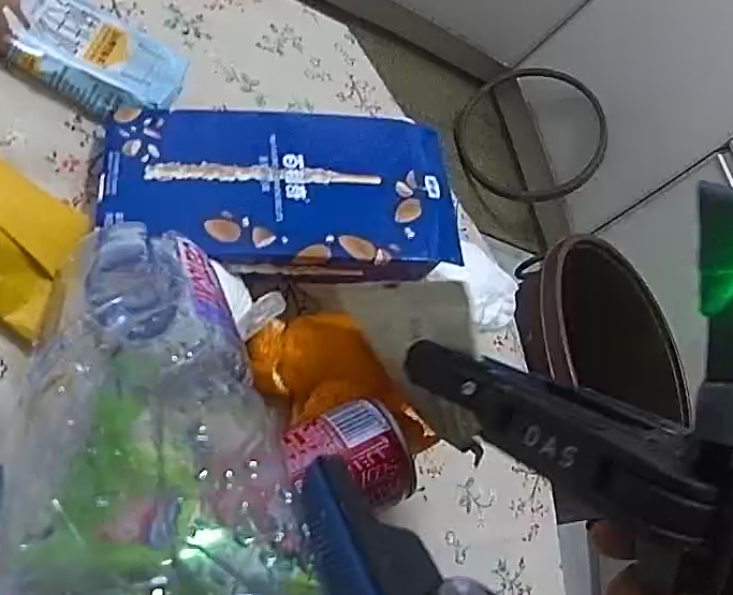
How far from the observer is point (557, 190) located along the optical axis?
997 mm

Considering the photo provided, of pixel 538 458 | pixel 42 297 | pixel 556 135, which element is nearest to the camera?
pixel 538 458

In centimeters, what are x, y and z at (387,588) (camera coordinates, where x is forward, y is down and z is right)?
(8.3, 3.8, 0.5)

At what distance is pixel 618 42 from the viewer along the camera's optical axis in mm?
1011

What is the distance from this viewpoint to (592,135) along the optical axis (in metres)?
1.04

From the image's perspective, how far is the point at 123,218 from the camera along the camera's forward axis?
28.6 cm

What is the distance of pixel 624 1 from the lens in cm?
100.7

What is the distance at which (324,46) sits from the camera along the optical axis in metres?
0.51

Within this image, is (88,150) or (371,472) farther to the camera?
(88,150)

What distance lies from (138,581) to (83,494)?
1.8 centimetres

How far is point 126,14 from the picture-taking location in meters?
0.38

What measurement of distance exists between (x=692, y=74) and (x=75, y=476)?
104.8 centimetres

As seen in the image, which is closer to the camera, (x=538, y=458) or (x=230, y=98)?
(x=538, y=458)

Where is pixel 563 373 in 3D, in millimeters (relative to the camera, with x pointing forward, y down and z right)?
(476, 54, 150)

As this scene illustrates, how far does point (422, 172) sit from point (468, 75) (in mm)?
980

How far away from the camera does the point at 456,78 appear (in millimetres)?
1207

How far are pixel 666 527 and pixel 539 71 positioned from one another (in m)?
1.06
